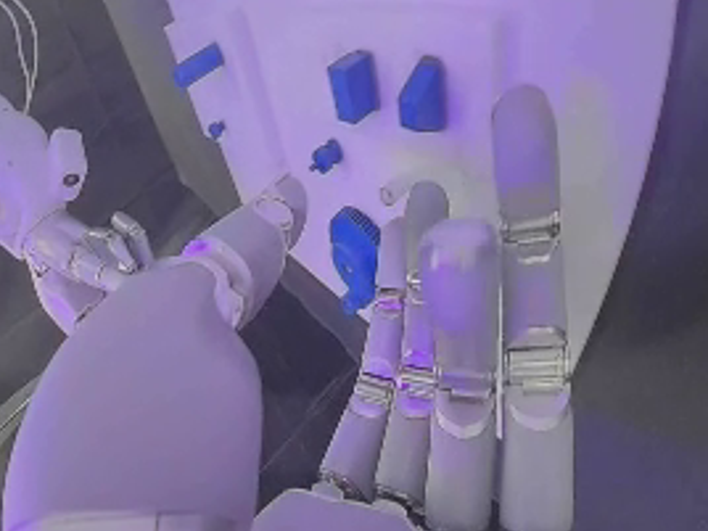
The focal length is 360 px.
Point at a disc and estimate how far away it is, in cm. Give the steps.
Location: (352, 252)
Edge pixels: (355, 210), (355, 310)
Apparent size = 310 − 210 = 100 px
True size ≈ 6.2 cm
Distance = focal length × true size ÷ apparent size = 360 × 6.2 ÷ 100 = 22.3 cm
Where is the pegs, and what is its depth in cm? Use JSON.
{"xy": [424, 96], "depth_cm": 11.7}
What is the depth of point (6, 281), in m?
0.90
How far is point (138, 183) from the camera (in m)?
1.08
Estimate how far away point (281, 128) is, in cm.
24.5
